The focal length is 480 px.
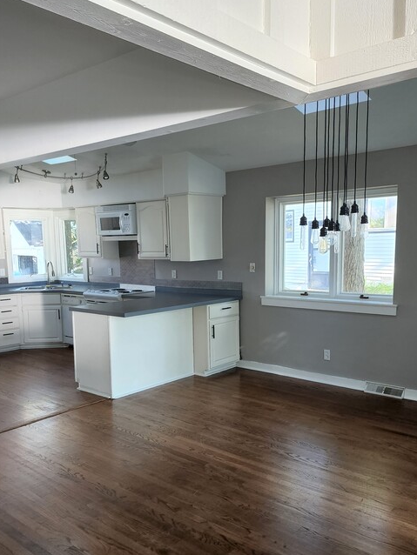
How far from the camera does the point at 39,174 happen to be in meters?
6.93

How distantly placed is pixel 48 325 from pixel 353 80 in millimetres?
5997

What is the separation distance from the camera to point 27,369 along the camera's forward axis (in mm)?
5671

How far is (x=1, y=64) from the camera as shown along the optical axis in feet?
7.57

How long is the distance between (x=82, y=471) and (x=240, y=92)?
245 cm

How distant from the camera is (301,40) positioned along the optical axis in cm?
172

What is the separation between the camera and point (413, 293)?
4.35 m

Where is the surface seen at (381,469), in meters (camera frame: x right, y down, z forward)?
(1.12, 1.24, 3.03)

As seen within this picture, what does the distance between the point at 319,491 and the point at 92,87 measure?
2.56 meters

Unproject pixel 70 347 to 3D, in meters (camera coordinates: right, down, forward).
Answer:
(-1.99, 1.01, 6.82)

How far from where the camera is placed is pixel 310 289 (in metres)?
5.21

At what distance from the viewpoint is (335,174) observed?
16.0 feet

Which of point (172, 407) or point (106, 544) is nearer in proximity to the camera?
point (106, 544)

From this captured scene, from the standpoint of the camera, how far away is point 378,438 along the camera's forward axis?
351 cm

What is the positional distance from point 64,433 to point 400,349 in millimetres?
3053

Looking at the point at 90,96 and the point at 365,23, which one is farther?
the point at 90,96

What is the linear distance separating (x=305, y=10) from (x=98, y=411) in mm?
3485

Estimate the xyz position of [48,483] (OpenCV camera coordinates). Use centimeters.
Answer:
(-99, 128, 289)

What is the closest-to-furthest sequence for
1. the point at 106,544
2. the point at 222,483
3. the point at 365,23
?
the point at 365,23 → the point at 106,544 → the point at 222,483

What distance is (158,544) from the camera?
7.46ft

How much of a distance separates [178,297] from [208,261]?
2.23 feet

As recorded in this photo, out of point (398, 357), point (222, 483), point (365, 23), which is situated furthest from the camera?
point (398, 357)

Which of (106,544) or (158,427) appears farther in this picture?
(158,427)
